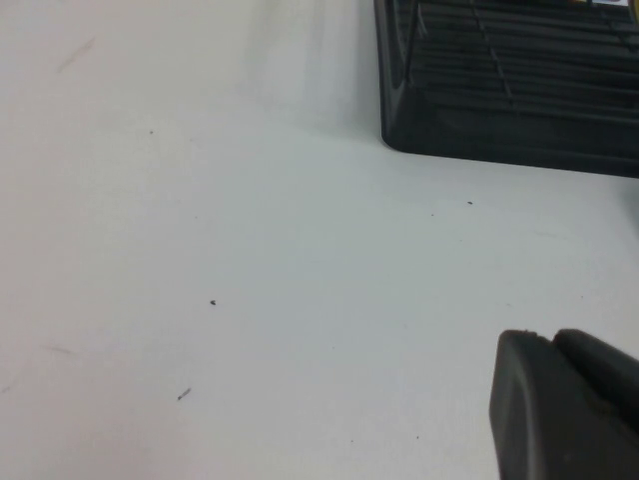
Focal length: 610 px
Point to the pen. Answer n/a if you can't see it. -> n/a
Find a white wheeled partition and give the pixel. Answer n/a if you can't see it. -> n/a
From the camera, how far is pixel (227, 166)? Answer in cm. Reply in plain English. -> Depth: 37.8 centimeters.
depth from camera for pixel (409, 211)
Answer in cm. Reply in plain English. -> 35.4 centimeters from the camera.
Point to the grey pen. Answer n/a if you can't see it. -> n/a
